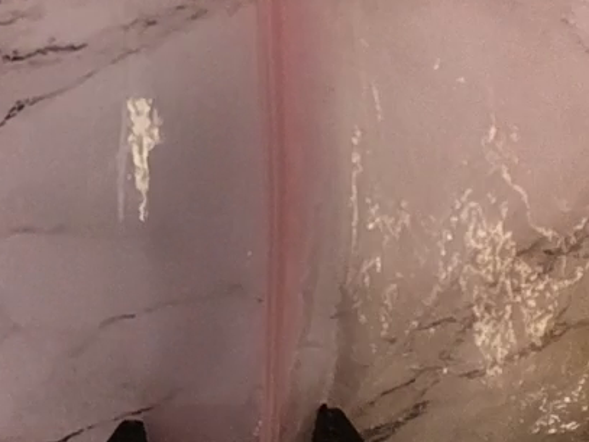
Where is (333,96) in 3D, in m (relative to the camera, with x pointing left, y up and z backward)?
(-0.008, 0.025, -0.097)

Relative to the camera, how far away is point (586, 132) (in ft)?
0.368

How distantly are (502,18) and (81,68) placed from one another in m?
0.094

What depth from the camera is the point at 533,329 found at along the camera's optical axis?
0.368 ft

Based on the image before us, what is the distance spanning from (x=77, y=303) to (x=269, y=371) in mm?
41

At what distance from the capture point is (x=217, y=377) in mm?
97

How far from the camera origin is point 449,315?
0.106 meters

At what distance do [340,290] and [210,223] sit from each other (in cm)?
2.9

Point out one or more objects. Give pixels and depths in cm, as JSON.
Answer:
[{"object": "pink zip strip", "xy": [288, 134], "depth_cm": 9.6}]

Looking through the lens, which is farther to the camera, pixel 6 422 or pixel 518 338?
pixel 518 338

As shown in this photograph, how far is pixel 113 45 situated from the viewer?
0.088 m

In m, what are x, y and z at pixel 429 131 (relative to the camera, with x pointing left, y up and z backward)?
(-0.029, 0.018, -0.102)

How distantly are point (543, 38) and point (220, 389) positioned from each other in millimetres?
109

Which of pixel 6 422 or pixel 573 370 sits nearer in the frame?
pixel 6 422

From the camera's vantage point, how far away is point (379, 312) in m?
0.103

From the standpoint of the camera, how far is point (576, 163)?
11.2 cm

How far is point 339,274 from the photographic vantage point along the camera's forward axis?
0.329 ft
